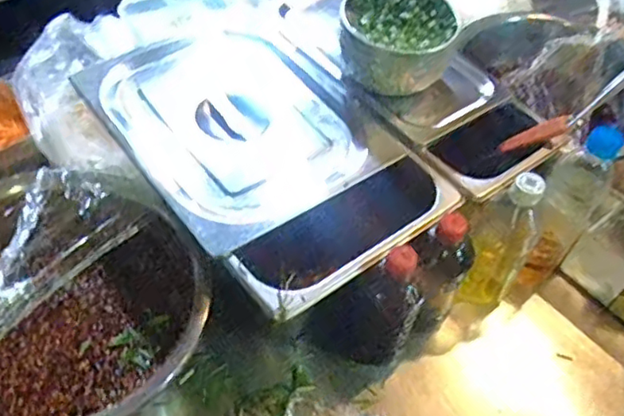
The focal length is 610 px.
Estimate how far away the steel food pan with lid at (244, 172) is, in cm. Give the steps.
Edges: (148, 43), (372, 265)
Actual size ~ 36.3 cm
Apparent size = sqrt((372 - 148)**2 + (265 - 43)**2) = 315 px
Distance from the camera = focal length * actual size / apparent size = 610 * 36.3 / 315 = 70.3 cm
